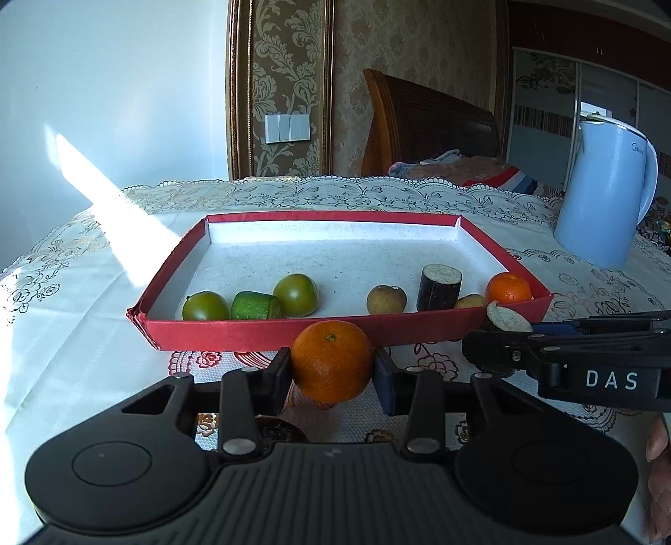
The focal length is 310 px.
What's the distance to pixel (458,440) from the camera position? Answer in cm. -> 14.8 cm
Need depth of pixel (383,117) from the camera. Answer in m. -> 1.131 m
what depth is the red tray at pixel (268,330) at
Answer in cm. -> 18.7 cm
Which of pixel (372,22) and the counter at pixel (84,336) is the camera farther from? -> pixel (372,22)
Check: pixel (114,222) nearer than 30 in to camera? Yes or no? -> yes
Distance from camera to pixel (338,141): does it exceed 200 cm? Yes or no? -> no
